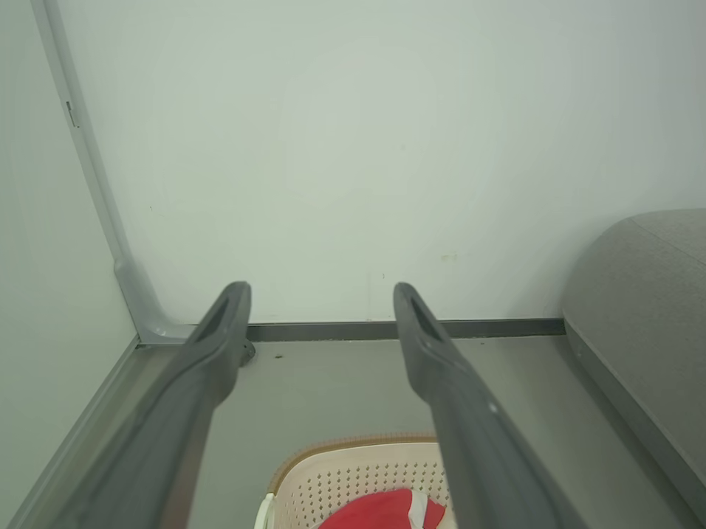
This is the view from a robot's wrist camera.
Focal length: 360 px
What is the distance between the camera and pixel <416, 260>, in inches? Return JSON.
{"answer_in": 28.5}

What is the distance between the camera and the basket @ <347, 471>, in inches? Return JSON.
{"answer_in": 17.6}

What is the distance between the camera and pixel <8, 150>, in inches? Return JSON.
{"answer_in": 15.5}

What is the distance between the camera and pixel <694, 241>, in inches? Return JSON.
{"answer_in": 21.3}

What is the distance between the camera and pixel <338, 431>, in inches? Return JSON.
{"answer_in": 23.9}

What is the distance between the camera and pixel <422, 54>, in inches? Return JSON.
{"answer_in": 21.7}

